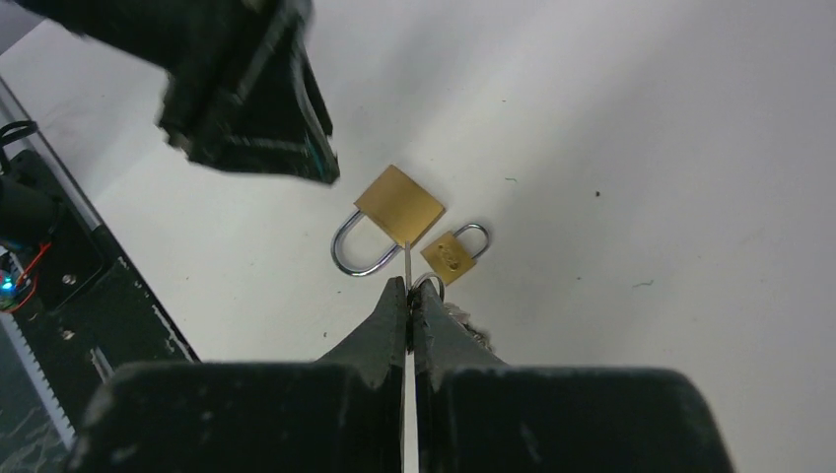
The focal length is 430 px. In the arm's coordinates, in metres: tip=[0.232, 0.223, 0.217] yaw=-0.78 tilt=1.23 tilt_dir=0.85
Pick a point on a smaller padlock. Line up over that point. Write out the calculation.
Smaller padlock: pixel (451, 261)
Spot straight below the gripper: (456, 344)
Gap right in the picture: about -0.002 m
Gap up in the picture: about 0.066 m
Picture right, in the arm's axes = (cos(yaw), sin(yaw)) = (cos(-0.78), sin(-0.78)) = (0.711, -0.703)
Picture up, in the arm's axes = (-sin(yaw), cos(yaw)) = (0.703, 0.711)
Move = gap right * picture right + gap up * picture up = -0.002 * (0.711, -0.703) + 0.066 * (0.703, 0.711) = (0.045, 0.048) m
Target = tip + move = (0.232, 0.223) + (0.045, 0.048) = (0.277, 0.271) m
Distance to move = sqrt(0.045^2 + 0.048^2) = 0.066 m
Lined up before the move (within 0.02 m)? 0.066 >= 0.02, so no
